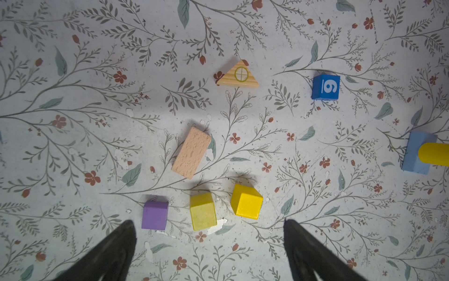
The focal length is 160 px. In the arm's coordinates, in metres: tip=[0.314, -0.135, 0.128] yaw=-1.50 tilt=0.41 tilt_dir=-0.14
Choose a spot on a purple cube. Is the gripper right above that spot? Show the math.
Purple cube: at (154, 215)
Spot straight below the gripper: (201, 171)
Gap right in the picture ≈ -0.061 m
Gap up in the picture ≈ -0.047 m
Picture right, in the arm's axes = (cos(yaw), sin(yaw)) = (cos(-1.50), sin(-1.50)) = (0.071, -0.997)
Picture up, in the arm's axes = (-sin(yaw), cos(yaw)) = (0.997, 0.071)
Move = gap right × picture right + gap up × picture up = -0.061 × (0.071, -0.997) + (-0.047) × (0.997, 0.071) = (-0.051, 0.057) m
Goal = tip + move = (0.314, -0.135) + (-0.051, 0.057) = (0.263, -0.078) m
Distance to move = √((-0.051)² + 0.057²) = 0.076 m
Lined up (within 0.02 m)? 0.076 ≥ 0.02, so no
